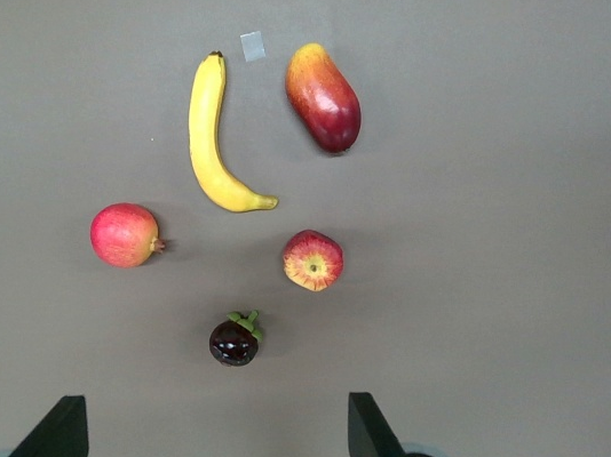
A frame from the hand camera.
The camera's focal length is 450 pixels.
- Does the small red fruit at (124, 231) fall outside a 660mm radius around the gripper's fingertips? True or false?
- false
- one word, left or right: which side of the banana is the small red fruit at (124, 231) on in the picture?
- left
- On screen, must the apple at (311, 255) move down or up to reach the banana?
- up
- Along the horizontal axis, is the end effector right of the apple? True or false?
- false
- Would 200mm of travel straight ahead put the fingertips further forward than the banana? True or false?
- false
